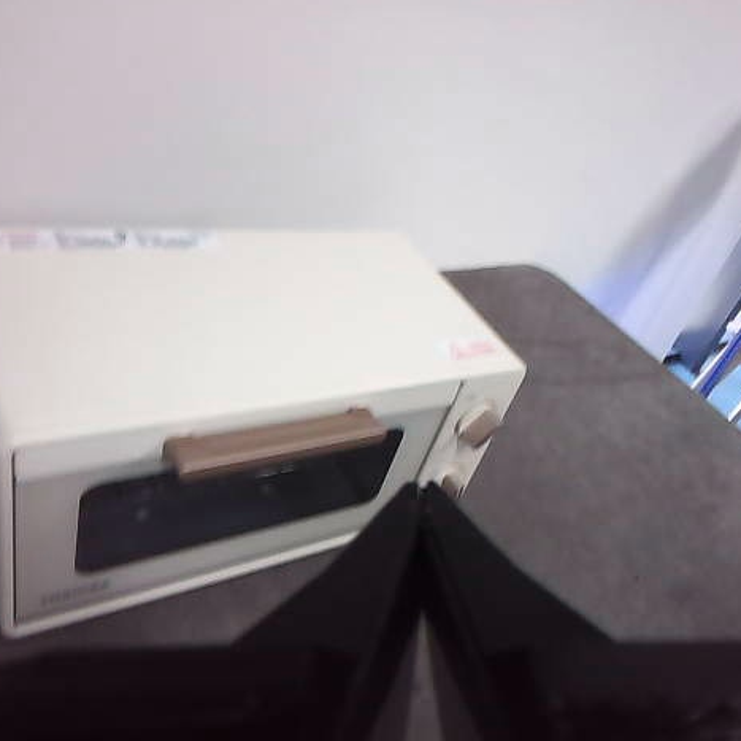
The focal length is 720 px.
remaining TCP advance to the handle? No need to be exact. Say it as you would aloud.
Eleven inches.
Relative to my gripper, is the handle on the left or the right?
Left.
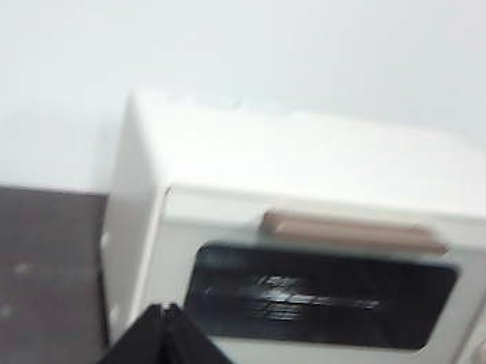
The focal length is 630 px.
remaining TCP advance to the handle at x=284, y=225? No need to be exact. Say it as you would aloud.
Twelve inches.
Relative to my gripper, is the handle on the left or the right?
Right.
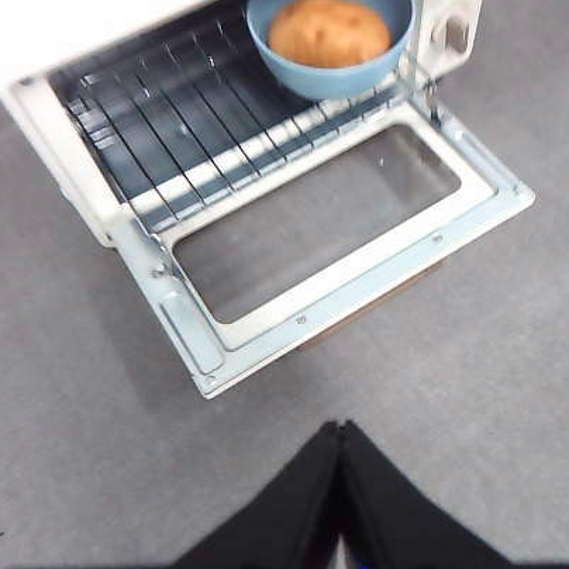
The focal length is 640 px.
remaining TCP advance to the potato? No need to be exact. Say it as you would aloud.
Sixteen inches.
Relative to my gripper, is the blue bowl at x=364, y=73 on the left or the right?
Right.
